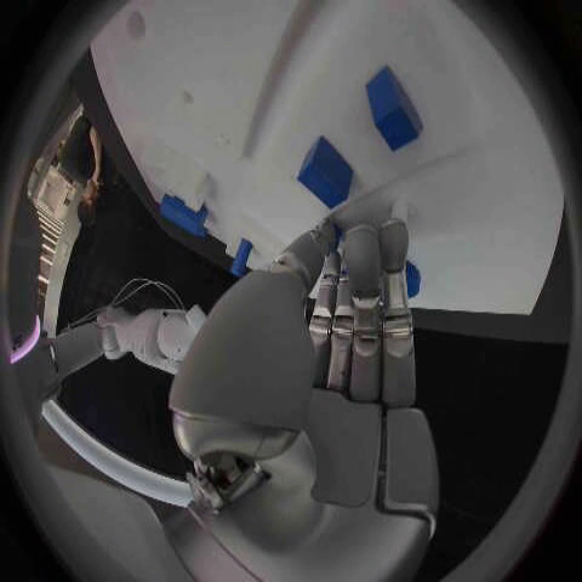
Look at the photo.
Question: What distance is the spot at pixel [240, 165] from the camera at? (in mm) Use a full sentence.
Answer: The spot at pixel [240, 165] sits 104 mm from the camera.

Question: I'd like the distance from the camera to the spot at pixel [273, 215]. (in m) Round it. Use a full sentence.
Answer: From where the picture was taken, the spot at pixel [273, 215] is about 0.15 m away.

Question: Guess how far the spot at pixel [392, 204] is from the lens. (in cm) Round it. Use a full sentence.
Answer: The range from the camera to the spot at pixel [392, 204] is 8 cm.

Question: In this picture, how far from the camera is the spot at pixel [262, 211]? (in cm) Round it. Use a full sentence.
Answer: The estimated depth of the spot at pixel [262, 211] from the camera is 15 cm.

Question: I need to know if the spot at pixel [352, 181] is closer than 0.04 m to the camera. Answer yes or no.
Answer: no

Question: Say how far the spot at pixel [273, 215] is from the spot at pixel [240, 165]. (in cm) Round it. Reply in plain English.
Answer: Straight-line distance, the spot at pixel [273, 215] to the spot at pixel [240, 165]: 5 cm.

